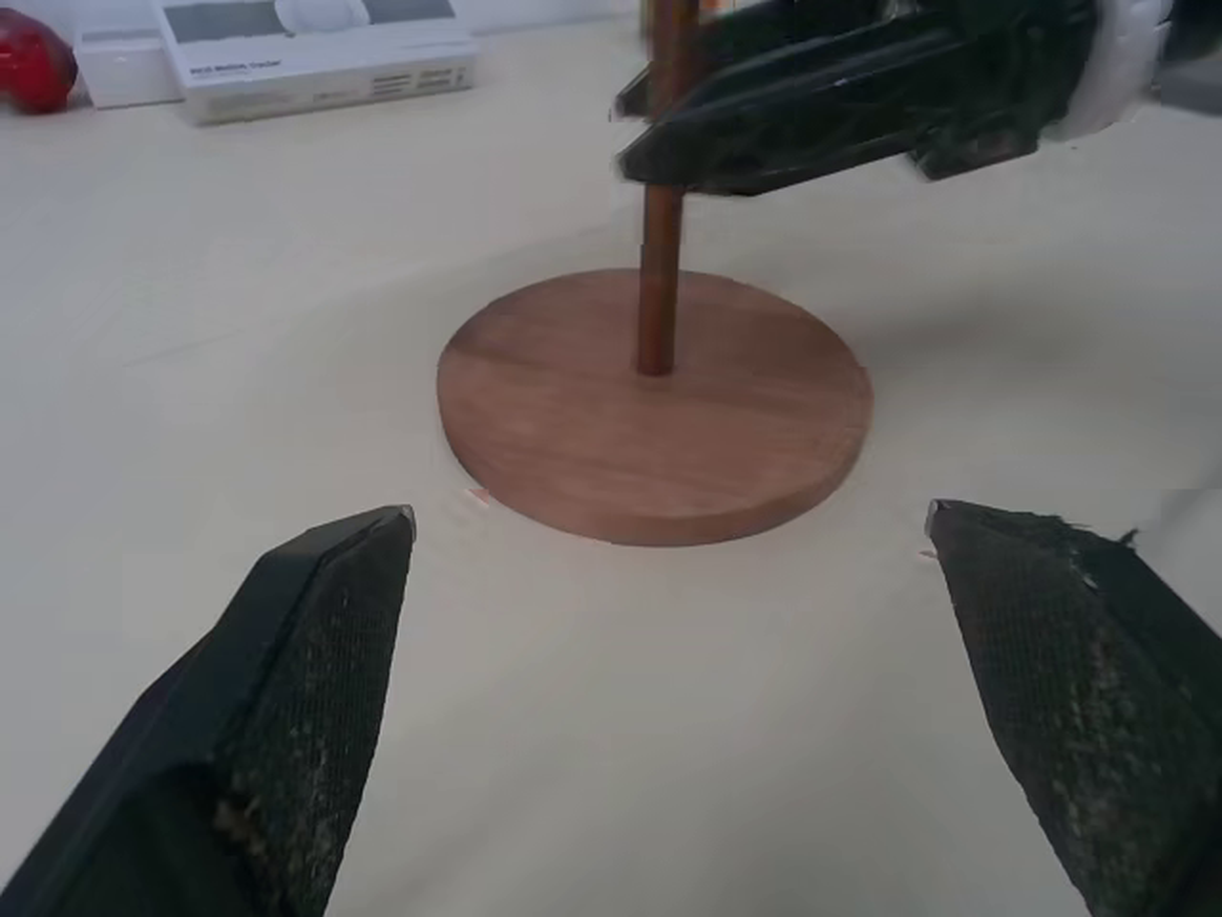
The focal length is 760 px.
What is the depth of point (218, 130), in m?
0.432
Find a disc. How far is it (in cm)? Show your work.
Position in the image: (718, 449)
Edge pixels: (441, 395), (869, 421)
Size in the image = sqrt((869 - 441)^2 + (421 - 395)^2) = 429 px
Physical size ≈ 12.7 cm
Distance from the camera = focal length * physical size / size in the image = 760 * 12.7 / 429 = 22.5 cm
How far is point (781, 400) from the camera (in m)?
0.227
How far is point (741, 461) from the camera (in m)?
0.206
